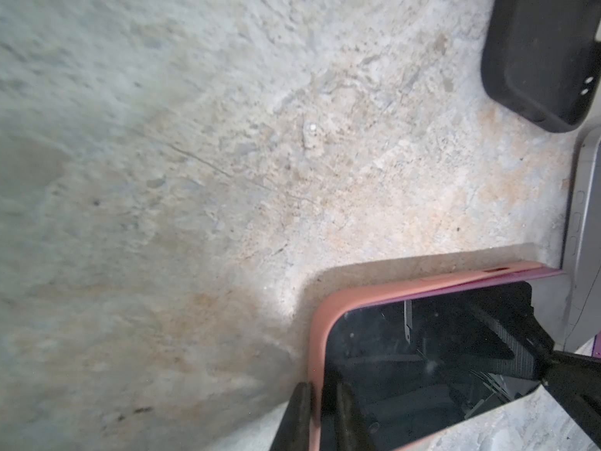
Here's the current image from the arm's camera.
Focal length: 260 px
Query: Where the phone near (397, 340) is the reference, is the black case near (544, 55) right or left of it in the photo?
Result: right
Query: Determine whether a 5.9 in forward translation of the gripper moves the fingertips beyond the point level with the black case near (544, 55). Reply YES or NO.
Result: YES
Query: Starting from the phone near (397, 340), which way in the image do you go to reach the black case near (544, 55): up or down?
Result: up
